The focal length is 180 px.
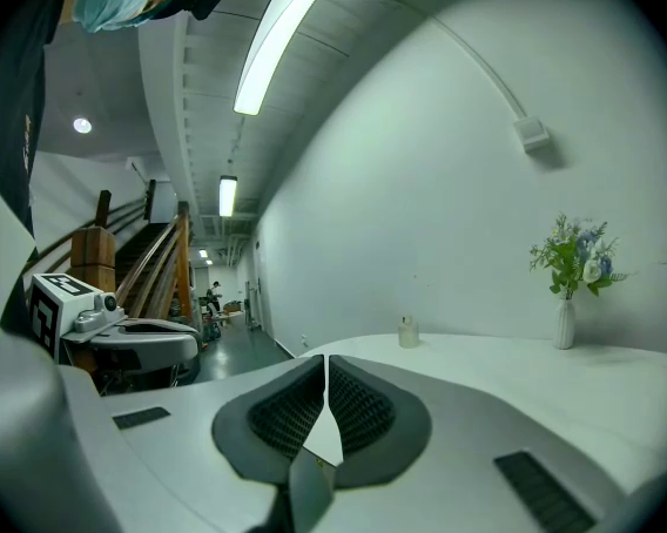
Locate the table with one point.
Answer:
[534, 370]

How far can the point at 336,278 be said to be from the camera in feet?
3.951

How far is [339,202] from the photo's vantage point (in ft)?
3.672

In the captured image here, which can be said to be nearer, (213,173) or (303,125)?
(303,125)

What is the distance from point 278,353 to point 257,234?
228.2 cm

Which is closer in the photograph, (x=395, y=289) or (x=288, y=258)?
(x=395, y=289)

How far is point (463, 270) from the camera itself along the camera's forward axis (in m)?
0.544

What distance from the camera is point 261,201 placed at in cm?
306.1

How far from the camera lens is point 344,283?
1132 mm

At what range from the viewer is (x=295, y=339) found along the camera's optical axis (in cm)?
198.5

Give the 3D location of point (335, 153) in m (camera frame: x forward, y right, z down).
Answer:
(1.120, 0.019, -0.798)

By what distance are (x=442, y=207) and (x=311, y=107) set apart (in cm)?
161.1

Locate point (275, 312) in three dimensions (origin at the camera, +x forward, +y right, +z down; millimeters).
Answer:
(2635, -904, 730)

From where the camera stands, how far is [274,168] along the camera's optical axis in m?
2.323

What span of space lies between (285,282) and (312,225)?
928 millimetres

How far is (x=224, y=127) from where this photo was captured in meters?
1.391

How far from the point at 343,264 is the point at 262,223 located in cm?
245.2

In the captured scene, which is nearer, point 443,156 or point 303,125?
point 443,156

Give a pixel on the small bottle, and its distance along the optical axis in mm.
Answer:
(408, 332), 552 mm
